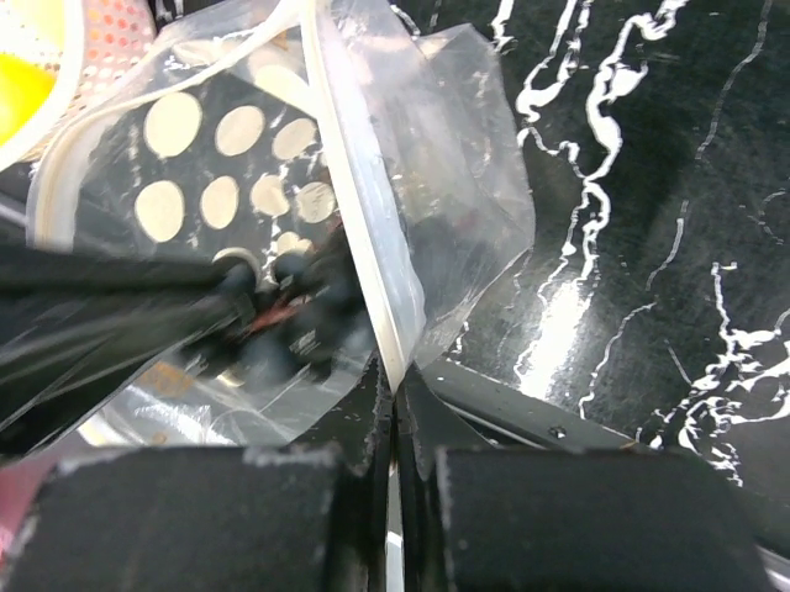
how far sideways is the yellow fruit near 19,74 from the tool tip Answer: Left: 28.5 cm
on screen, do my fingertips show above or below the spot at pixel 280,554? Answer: Above
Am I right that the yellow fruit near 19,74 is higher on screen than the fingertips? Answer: Yes
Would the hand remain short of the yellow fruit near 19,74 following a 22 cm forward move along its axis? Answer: Yes
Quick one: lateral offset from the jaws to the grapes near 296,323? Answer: Left: 3.6 cm
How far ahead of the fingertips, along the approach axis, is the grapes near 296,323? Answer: 2.7 cm
